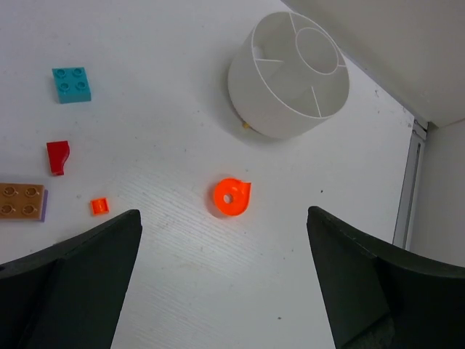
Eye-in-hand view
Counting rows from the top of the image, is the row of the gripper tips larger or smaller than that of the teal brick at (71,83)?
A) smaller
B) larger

B

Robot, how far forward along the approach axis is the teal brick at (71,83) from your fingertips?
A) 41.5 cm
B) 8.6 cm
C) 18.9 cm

C

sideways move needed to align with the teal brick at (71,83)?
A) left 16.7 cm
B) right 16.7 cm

A

